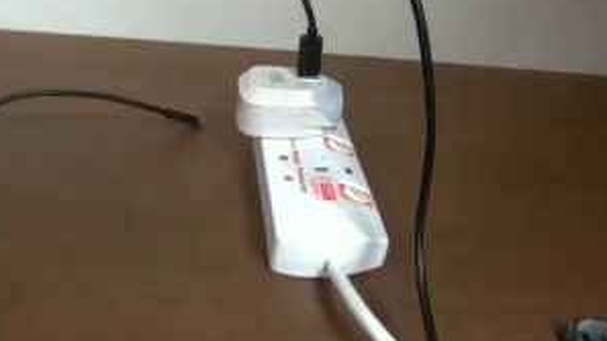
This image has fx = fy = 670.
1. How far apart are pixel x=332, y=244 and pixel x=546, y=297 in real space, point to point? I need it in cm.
12.8 cm
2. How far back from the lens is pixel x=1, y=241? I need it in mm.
348 mm
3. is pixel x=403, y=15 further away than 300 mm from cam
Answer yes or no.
Yes
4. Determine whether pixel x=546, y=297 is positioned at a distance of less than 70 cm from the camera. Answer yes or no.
Yes
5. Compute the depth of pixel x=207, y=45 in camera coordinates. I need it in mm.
612 mm
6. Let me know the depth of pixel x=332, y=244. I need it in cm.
36.3 cm
